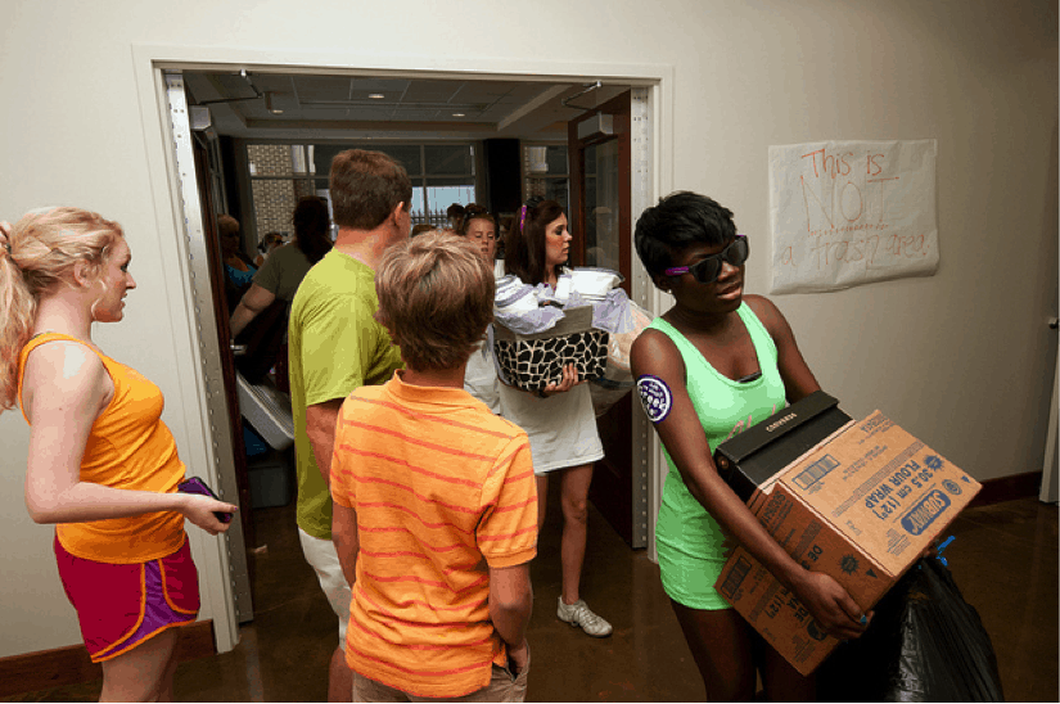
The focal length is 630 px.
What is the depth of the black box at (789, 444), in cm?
118.0
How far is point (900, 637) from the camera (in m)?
1.126
